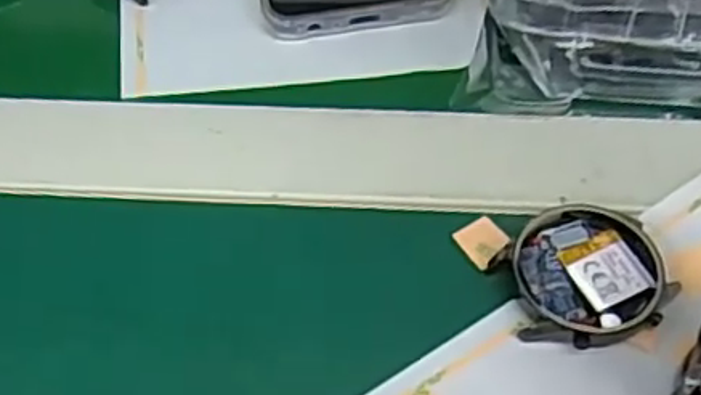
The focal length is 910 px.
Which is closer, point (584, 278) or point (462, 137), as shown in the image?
point (584, 278)

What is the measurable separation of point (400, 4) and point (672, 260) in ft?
0.471

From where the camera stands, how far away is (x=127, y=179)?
31.7cm

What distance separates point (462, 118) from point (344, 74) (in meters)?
0.054

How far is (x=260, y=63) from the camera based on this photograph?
0.359 metres

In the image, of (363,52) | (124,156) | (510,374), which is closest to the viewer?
(510,374)

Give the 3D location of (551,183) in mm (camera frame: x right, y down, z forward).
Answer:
(68, -5, 321)

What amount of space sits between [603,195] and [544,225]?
0.027m

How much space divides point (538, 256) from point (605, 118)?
71 mm

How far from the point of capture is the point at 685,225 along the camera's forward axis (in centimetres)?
31.0

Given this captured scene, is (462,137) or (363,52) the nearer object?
(462,137)

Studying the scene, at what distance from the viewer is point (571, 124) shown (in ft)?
1.114

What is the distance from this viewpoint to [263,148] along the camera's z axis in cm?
32.8

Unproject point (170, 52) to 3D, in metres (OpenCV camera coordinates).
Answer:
(-0.071, -0.058, 0.358)

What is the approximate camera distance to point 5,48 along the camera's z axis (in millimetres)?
358

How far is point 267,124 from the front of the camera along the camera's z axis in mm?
336

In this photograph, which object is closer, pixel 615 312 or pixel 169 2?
pixel 615 312

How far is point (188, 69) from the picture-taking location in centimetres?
35.4

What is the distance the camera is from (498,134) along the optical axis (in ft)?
1.090

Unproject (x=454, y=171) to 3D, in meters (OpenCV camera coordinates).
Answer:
(0.036, -0.009, 0.322)

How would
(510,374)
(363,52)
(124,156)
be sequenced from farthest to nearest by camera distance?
(363,52) > (124,156) > (510,374)
